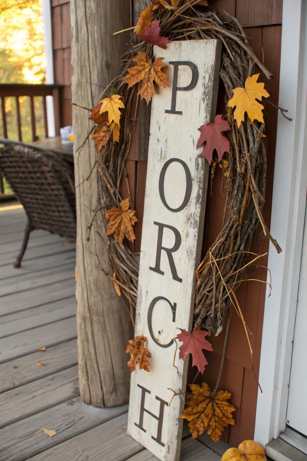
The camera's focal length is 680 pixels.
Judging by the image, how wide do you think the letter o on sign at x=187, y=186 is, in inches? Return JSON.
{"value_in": 3.7}
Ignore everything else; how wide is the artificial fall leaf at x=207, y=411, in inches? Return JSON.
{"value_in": 6.3}
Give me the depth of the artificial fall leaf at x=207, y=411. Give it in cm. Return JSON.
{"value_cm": 211.9}
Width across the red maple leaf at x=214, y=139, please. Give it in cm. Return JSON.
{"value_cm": 8.0}
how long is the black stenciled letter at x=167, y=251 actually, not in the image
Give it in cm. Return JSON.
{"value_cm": 16.7}
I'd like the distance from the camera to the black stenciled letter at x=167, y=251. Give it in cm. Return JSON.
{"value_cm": 201.0}
